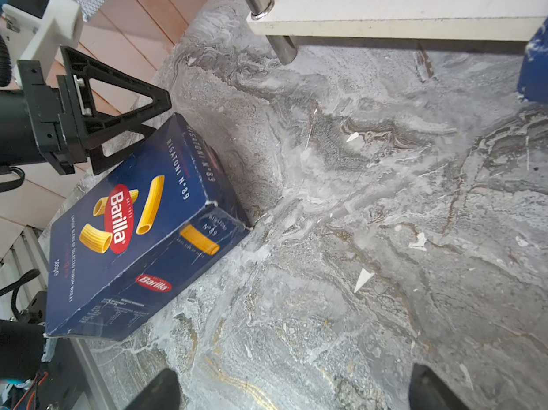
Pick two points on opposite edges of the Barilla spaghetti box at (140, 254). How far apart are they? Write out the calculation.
Physical span ≈ 15.3 cm
Endpoints: (86, 193), (177, 294)
Span in the image = √((177 − 86)² + (294 − 193)²) = 136 px
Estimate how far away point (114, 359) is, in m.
0.32
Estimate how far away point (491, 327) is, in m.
0.18
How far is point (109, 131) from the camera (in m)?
0.23
